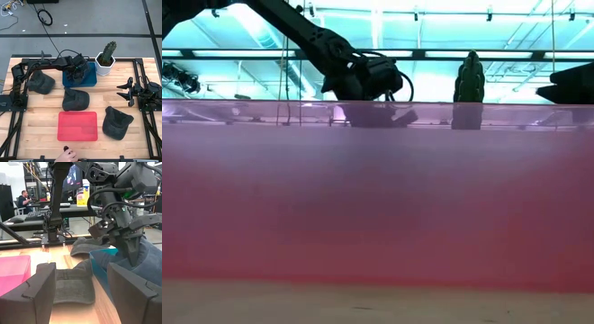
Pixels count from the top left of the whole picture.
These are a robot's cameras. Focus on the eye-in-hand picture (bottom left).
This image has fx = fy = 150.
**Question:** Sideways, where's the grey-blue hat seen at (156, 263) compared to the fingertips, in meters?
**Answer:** For the grey-blue hat seen at (156, 263): 0.190 meters right.

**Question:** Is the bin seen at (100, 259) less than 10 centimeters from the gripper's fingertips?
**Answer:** no

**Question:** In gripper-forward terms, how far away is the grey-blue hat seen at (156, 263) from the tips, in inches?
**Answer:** Approx. 7.9 inches.

